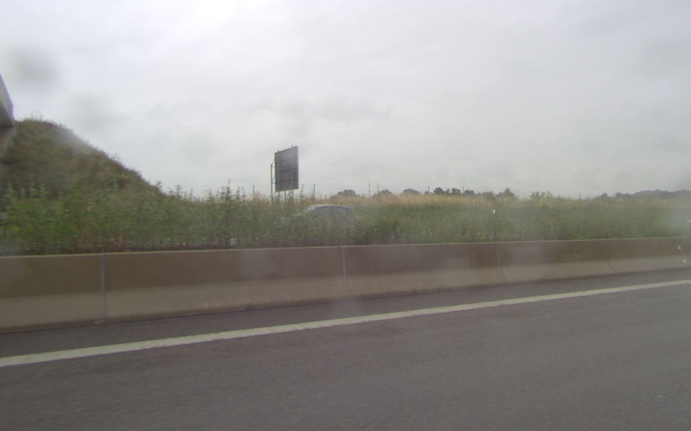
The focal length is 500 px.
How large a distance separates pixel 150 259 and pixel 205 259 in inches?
28.4

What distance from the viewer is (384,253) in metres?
8.49

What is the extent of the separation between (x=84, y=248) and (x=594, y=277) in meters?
9.53

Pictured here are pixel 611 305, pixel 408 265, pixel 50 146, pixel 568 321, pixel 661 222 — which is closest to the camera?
pixel 568 321

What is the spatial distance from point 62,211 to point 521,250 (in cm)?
822

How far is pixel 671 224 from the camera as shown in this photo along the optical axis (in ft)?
47.1

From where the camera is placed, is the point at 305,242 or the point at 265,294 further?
the point at 305,242

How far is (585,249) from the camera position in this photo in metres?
11.5

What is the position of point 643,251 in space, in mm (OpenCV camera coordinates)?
(7329, 853, 12580)

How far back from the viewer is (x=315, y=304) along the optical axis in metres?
7.68

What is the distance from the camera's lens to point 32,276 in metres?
5.86

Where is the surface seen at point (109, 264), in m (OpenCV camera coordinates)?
(-2.98, 0.60, 6.32)

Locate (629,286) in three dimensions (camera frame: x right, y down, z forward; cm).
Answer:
(532, 128, 960)

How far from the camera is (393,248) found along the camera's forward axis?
867cm

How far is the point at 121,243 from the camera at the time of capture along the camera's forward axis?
7.11m

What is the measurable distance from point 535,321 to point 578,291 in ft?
9.27

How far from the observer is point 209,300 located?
6.77 metres

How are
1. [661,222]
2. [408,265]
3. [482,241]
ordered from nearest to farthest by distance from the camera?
[408,265]
[482,241]
[661,222]

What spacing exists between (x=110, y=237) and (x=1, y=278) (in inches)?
57.6

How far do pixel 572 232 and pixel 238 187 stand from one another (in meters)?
7.85

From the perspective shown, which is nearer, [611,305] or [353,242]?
[611,305]

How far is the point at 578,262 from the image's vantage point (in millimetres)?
11113

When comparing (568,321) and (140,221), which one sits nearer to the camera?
(568,321)
